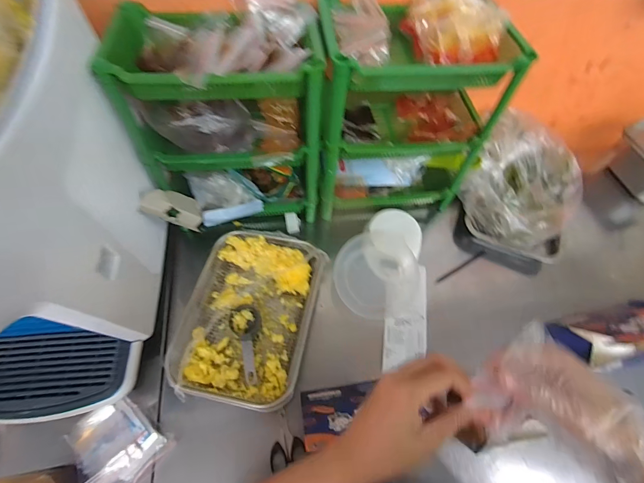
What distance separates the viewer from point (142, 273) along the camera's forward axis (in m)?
0.507

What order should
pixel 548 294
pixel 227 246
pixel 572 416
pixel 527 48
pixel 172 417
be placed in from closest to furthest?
pixel 572 416 → pixel 527 48 → pixel 172 417 → pixel 227 246 → pixel 548 294

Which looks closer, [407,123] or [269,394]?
[269,394]

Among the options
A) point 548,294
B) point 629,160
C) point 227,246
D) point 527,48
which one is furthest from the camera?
point 629,160

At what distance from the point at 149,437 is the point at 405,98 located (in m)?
0.754

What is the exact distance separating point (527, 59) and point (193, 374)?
68.6cm

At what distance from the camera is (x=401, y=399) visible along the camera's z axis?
0.886 ft

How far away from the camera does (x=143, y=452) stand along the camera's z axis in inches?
19.34

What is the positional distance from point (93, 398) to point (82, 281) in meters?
0.214

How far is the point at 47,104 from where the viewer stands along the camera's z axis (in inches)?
13.15

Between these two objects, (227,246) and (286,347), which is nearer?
(286,347)

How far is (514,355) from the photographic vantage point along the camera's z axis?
26.3cm

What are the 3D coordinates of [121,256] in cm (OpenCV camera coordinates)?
(-27.7, 2.1, 45.3)

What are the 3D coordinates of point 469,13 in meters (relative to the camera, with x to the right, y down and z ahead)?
(0.214, -0.331, 0.481)

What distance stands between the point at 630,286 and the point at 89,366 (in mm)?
1258

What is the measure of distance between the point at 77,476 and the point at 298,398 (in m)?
0.334

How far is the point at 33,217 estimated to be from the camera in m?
0.302

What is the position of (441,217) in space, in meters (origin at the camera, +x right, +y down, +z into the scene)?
(0.285, -0.056, 0.788)

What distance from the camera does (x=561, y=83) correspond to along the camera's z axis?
2.415 ft

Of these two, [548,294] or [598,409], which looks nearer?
[598,409]

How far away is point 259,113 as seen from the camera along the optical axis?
2.016 ft

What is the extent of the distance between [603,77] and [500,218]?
1.342ft

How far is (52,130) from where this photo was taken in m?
0.338
